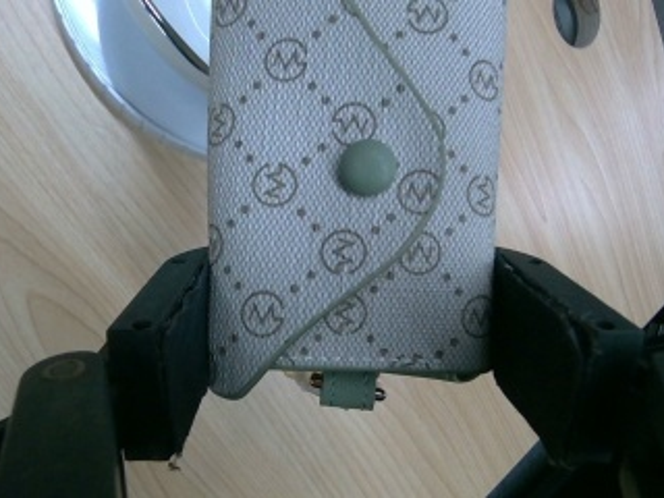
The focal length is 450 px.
The true width of the snap button is 1.1 centimeters.
The range from the camera to the snap button is 8.1 centimeters.
